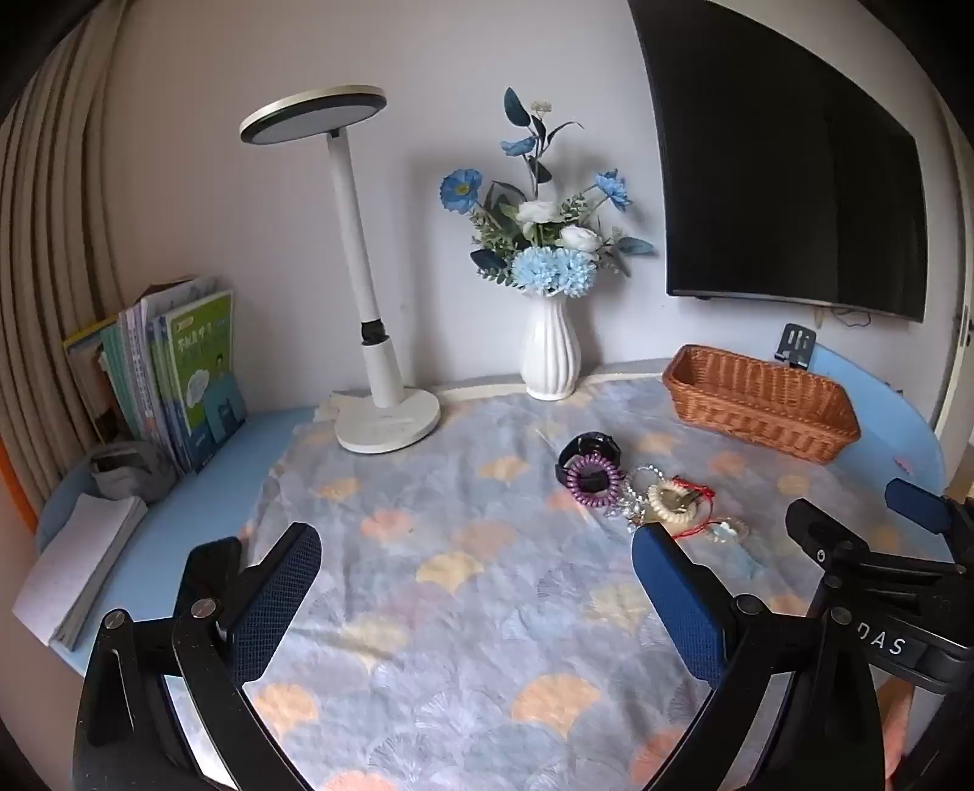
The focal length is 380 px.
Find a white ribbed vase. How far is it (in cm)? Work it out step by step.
Location: (549, 355)
Opposite edges: (524, 344), (579, 349)
Size in the image = sqrt((579 - 524)^2 + (349 - 344)^2) = 55 px
Physical size: about 8.0 cm
Distance from the camera = focal length * physical size / size in the image = 380 * 8.0 / 55 = 55.3 cm
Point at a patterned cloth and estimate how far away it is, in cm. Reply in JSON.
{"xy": [475, 638], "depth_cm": 24.8}
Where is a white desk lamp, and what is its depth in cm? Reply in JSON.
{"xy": [397, 415], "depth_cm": 53.3}
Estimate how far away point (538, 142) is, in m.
0.380
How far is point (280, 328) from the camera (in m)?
0.587
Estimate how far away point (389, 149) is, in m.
0.452
